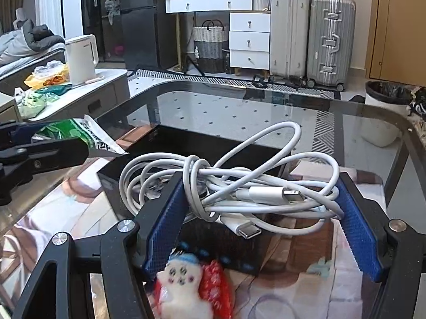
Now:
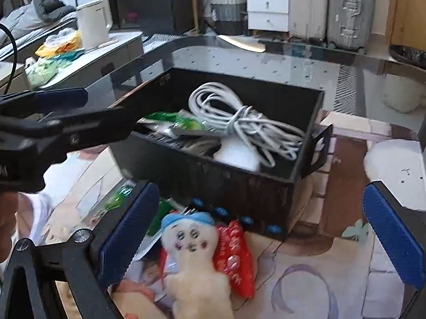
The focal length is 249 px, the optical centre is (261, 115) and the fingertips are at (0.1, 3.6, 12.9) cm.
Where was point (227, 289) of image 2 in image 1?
[210, 313]
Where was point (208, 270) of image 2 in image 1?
[195, 298]
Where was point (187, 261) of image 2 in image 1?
[178, 292]
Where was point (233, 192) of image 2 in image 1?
[213, 239]
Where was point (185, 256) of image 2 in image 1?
[177, 288]
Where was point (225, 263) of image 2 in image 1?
[208, 294]
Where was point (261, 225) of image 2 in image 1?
[237, 263]
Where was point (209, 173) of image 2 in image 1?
[193, 222]
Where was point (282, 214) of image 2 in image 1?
[253, 256]
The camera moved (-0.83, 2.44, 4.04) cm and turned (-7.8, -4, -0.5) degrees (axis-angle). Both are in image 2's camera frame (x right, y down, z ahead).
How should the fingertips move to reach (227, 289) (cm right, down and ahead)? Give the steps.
In image 1: (210, 313)
Lens distortion: too large to triangulate
Estimated depth ~ 11.5 cm
Right of the camera ~ -1.9 cm
Down from the camera ~ 9.9 cm
Offset = (right, down, depth) - fingertips = (-1.9, 9.9, 11.5) - (0.1, 3.6, 12.9) = (-2.0, 6.3, -1.4) cm
Is that point where the fingertips would close? no
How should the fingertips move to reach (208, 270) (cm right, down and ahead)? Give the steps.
In image 1: (195, 298)
Lens distortion: too large to triangulate
Estimated depth ~ 12.1 cm
Right of the camera ~ -3.1 cm
Down from the camera ~ 9.0 cm
Offset = (right, down, depth) - fingertips = (-3.1, 9.0, 12.1) - (0.1, 3.6, 12.9) = (-3.2, 5.4, -0.8) cm
Is that point where the fingertips would close? no
